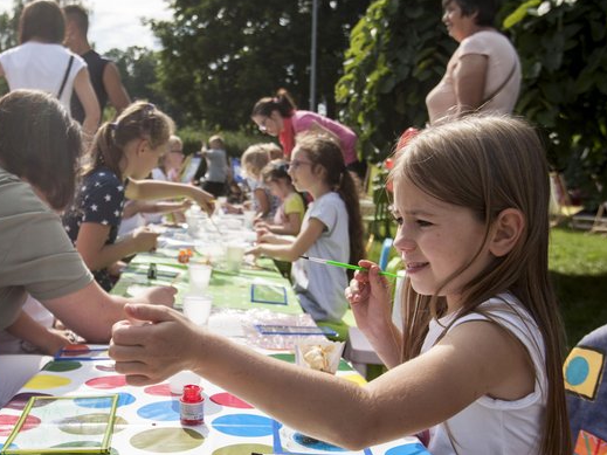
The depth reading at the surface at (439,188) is 1.17 m.
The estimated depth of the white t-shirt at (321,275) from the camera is 2.59 m.
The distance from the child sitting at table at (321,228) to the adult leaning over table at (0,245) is 1.34 m.
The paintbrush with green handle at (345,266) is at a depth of 1.39 m.
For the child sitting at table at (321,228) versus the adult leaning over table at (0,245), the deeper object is the child sitting at table.
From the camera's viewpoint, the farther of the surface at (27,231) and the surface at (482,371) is the surface at (27,231).
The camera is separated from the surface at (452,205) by 1.17 m.
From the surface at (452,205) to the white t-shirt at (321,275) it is 1.42 m.
